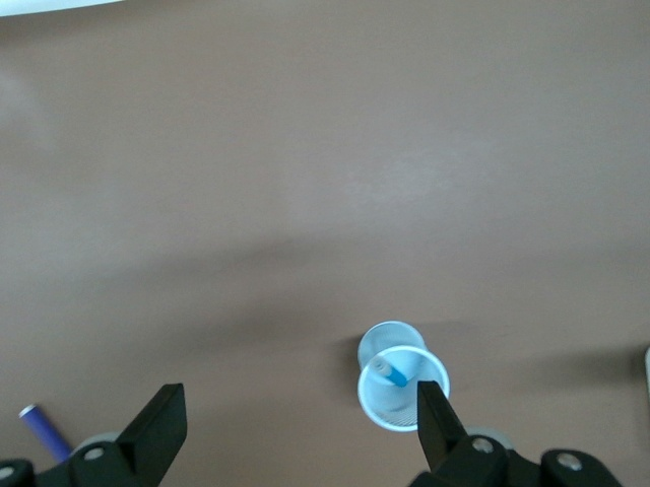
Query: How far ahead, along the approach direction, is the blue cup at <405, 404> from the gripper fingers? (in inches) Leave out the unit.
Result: 10.0
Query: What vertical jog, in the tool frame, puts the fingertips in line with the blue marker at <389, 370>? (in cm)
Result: 12.8 down
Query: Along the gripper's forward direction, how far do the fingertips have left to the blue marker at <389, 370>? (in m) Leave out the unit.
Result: 0.298
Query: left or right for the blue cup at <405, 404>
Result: right
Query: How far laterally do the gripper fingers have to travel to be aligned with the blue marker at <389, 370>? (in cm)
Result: 8.9 right
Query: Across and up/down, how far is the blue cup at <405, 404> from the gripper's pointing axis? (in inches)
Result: 3.9 right, 5.8 down
